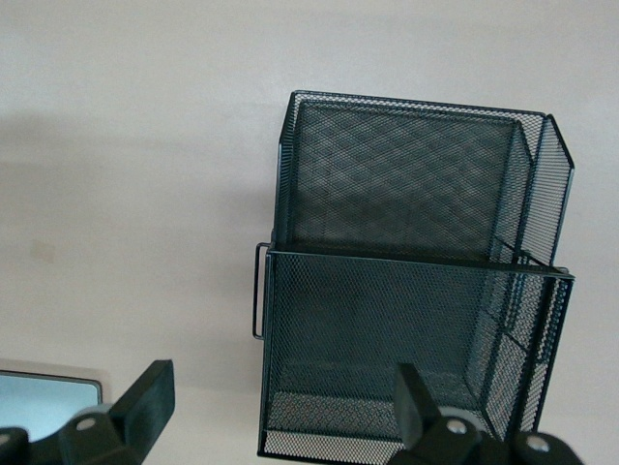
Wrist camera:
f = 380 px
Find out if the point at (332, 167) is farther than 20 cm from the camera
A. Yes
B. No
A
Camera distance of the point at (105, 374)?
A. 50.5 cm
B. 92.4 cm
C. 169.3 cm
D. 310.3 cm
A
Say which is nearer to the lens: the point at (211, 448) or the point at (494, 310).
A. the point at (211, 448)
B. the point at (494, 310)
B
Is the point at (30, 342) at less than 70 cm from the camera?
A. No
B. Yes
B
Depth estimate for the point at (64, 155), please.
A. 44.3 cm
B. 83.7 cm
A
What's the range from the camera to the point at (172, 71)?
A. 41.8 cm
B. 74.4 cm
A
